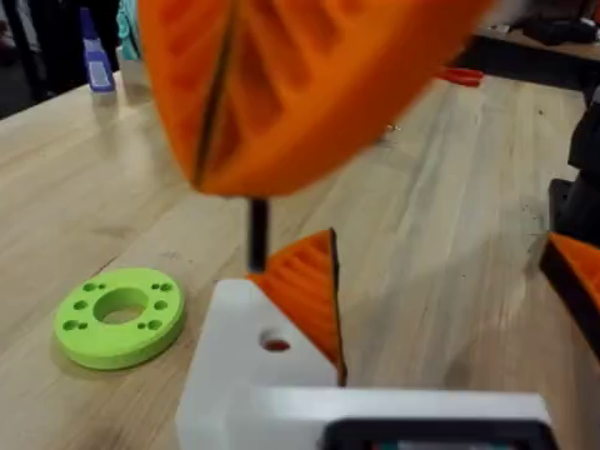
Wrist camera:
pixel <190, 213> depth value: 0.483 m
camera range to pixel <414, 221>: 0.485 m
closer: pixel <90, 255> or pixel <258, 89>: pixel <258, 89>
